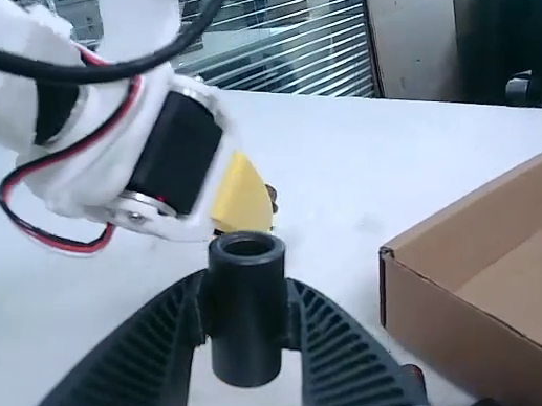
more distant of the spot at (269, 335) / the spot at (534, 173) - the spot at (534, 173)
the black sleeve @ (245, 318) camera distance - 5 inches
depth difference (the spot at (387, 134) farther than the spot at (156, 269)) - 6 inches
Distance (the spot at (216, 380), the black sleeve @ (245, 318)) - 4 inches
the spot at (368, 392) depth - 3 inches
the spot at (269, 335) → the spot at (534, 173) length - 7 inches
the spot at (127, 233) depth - 12 inches
